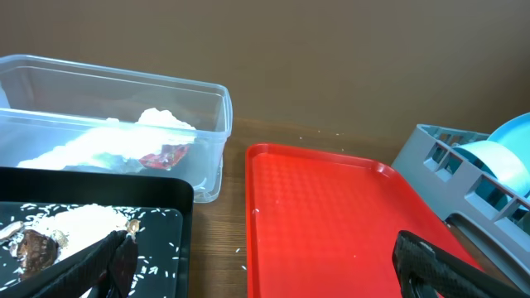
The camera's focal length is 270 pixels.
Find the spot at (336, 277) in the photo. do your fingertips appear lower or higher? In the photo, the fingertips appear higher than the spot at (336, 277).
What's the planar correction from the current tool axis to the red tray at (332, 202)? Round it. You'd move 0.10m right and 0.18m down.
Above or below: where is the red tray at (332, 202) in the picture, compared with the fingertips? In the picture, the red tray at (332, 202) is above the fingertips.
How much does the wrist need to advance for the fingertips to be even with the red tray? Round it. Around 0.26m to go.
